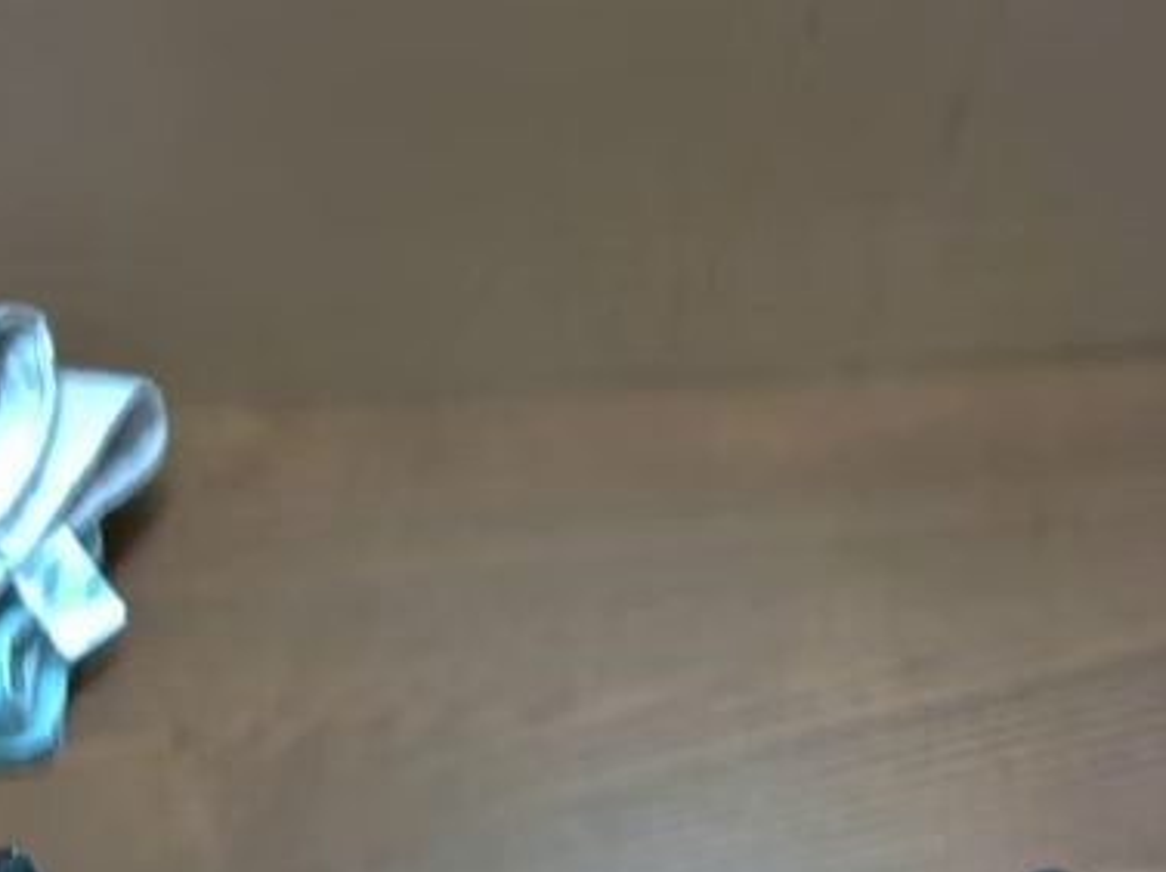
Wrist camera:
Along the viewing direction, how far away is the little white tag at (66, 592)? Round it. 18 inches
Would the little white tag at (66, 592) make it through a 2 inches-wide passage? yes
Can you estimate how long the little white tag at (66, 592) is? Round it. 2 inches
